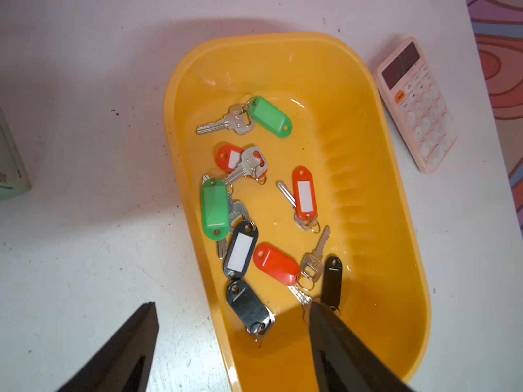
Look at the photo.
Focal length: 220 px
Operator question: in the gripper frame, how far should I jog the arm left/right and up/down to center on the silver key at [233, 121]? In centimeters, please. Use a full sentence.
Aligning the claw with the silver key at [233, 121] in gripper coordinates takes 0.2cm right and 5.1cm up.
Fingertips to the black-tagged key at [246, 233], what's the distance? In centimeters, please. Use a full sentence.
The gap from the gripper tips to the black-tagged key at [246, 233] is around 10.4cm.
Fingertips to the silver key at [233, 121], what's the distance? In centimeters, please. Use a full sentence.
The gap from the gripper tips to the silver key at [233, 121] is around 15.9cm.
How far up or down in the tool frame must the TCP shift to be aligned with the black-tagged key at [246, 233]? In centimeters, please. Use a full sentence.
In the end effector's frame, the vertical correction needed to align with the black-tagged key at [246, 233] is 3.1cm down.
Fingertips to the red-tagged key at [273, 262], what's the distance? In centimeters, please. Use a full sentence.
The gap from the gripper tips to the red-tagged key at [273, 262] is around 11.4cm.
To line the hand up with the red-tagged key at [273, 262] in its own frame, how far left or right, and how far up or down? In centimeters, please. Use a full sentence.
To center the red-tagged key at [273, 262] on the tool axis, the gripper moves 3.8cm right and 5.7cm down.
